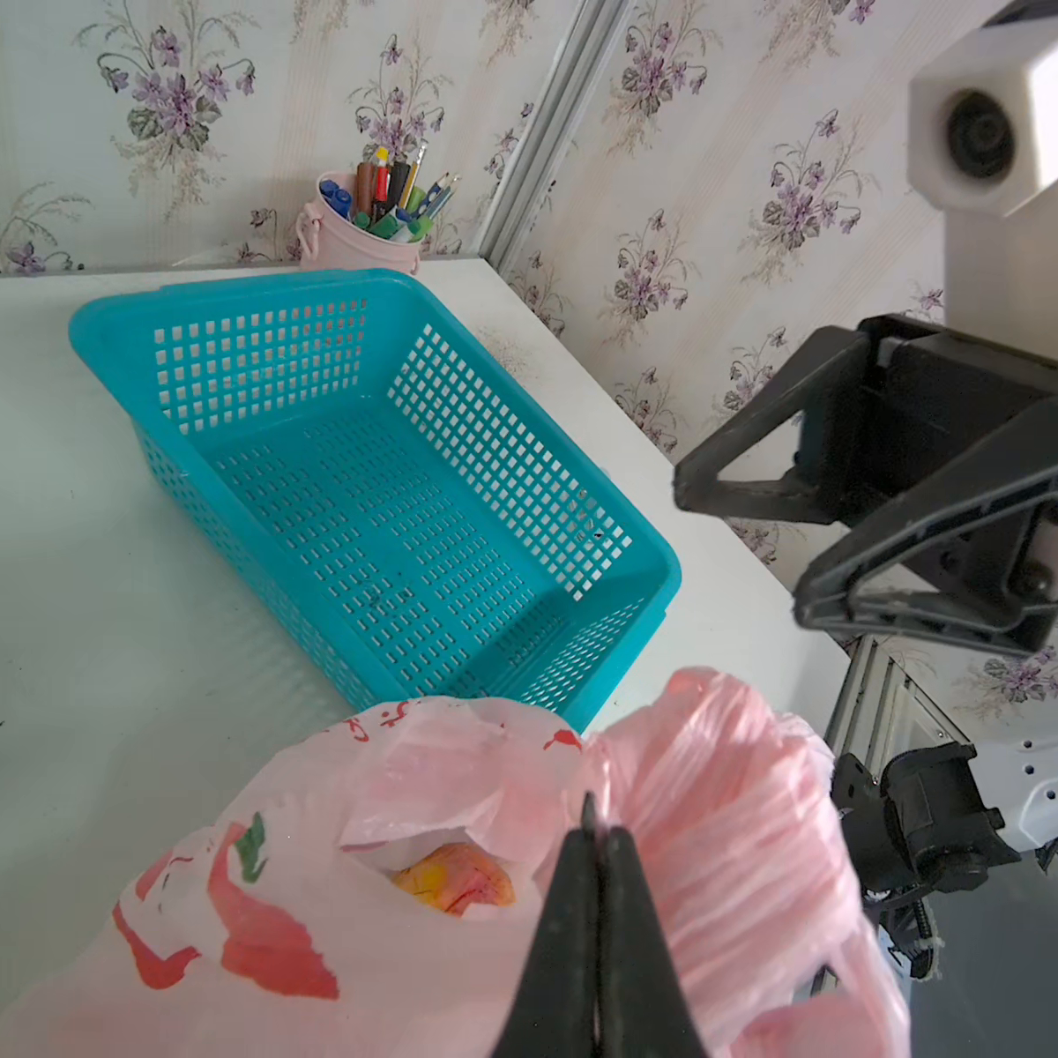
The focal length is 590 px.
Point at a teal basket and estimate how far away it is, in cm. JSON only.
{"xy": [431, 538], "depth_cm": 49.1}
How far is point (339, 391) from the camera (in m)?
0.515
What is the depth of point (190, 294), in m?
0.370
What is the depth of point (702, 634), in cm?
61.4
